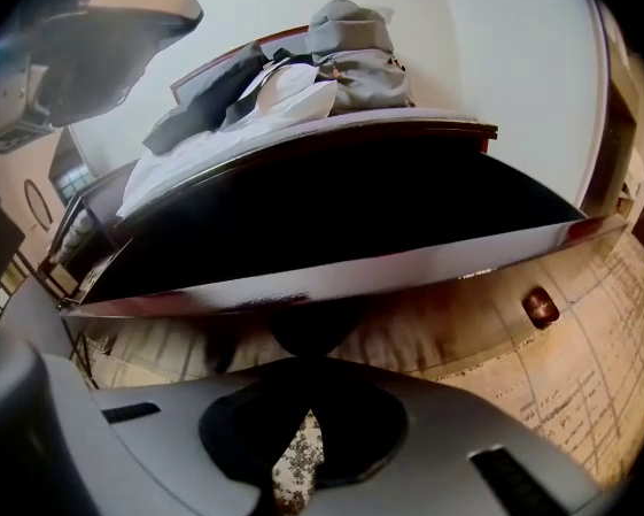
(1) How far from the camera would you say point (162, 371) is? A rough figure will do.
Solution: 42 cm from the camera.
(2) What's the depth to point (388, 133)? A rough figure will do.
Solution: Its depth is about 23 cm.
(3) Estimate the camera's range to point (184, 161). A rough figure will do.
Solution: Estimated at 33 cm.
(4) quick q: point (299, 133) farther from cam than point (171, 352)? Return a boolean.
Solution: false
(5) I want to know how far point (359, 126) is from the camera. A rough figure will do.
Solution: Maybe 23 cm.
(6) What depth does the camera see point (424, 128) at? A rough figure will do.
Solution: It's about 22 cm away.
